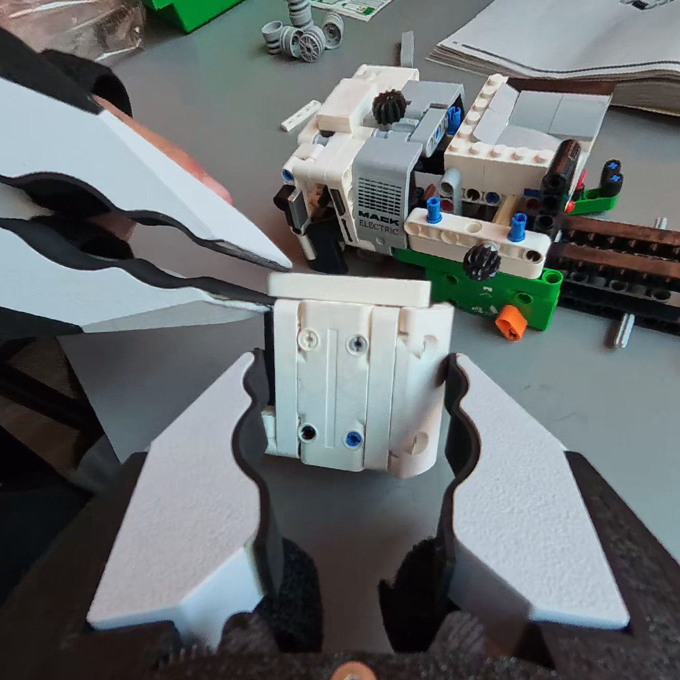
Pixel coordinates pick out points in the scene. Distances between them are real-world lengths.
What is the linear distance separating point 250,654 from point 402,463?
9.3 centimetres

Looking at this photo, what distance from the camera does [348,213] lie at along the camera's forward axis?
7.44 inches

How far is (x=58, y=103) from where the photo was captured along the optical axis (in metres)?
0.13

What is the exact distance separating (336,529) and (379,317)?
8.8 centimetres

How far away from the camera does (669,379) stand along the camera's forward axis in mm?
159

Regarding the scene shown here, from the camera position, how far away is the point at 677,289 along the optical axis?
0.16 meters

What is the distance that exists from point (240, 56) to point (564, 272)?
1.135ft

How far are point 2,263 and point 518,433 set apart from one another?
0.16m

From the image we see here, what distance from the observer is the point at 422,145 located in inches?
6.80

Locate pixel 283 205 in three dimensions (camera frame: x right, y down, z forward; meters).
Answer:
(-0.024, -0.056, 0.194)

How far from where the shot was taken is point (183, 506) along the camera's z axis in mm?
76

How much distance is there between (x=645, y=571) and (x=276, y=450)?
110 millimetres

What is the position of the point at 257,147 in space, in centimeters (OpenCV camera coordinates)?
(-5.6, -12.9, 31.9)

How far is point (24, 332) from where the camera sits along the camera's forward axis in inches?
5.68

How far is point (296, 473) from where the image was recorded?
17.6cm

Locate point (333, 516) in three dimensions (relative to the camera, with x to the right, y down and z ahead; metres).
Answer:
(-0.002, 0.072, 0.161)

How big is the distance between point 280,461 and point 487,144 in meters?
0.15

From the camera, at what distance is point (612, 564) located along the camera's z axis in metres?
0.06
